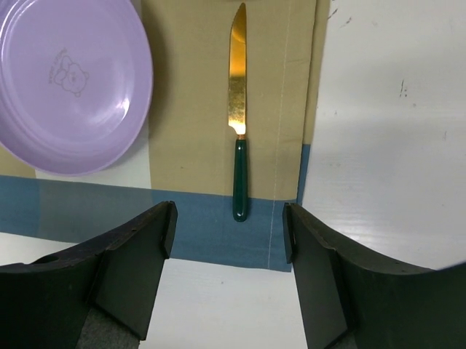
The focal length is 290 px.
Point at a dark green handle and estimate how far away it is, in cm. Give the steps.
Position in the image: (240, 179)
Opposite edges: (239, 221), (243, 139)
Size in pixels = √((243 - 239)² + (221 - 139)²) = 82 px
Actual size ≈ 8.1 cm
Distance from the camera = focal length × actual size / size in pixels = 290 × 8.1 / 82 = 28.6 cm
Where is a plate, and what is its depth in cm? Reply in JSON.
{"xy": [76, 76], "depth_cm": 28.2}
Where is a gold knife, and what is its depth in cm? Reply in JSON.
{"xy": [237, 81], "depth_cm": 25.8}
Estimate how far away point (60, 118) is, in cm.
29.5
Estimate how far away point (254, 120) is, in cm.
26.4
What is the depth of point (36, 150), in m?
0.299
